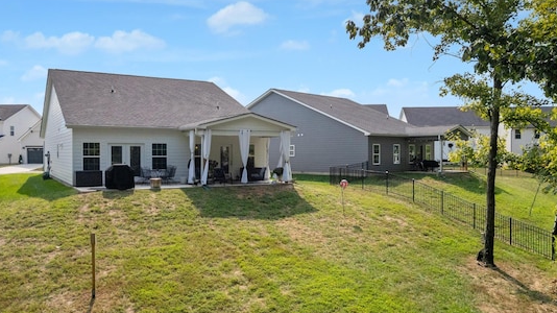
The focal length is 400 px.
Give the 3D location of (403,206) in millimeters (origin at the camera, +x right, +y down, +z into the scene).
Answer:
(5045, 2012, 16223)

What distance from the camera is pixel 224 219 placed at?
1270 centimetres

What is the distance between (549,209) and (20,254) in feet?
71.0

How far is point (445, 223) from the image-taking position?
14.8 m

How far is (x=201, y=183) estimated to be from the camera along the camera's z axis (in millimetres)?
16884

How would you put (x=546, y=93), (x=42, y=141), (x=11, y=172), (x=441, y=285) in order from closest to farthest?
(x=546, y=93) < (x=441, y=285) < (x=11, y=172) < (x=42, y=141)

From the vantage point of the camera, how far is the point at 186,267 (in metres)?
9.07

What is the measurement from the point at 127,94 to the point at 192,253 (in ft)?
43.0

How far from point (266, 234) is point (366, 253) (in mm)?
2880

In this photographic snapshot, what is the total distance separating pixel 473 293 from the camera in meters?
9.38

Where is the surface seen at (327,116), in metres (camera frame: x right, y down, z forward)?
(3.22, -2.65, 26.73)

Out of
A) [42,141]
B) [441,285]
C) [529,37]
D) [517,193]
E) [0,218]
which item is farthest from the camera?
[42,141]

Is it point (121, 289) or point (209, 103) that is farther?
point (209, 103)

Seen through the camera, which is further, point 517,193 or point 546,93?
point 517,193

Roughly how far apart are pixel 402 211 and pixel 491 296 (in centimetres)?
606

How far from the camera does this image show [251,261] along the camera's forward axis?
968 centimetres

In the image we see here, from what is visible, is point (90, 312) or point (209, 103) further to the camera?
point (209, 103)

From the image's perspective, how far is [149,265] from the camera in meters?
9.07

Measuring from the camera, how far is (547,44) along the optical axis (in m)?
4.54

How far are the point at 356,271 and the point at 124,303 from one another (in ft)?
17.2

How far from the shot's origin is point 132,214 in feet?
40.7

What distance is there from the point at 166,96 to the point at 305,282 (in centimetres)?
1544

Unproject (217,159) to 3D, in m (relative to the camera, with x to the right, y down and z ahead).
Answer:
(-3.19, 0.14, 20.99)
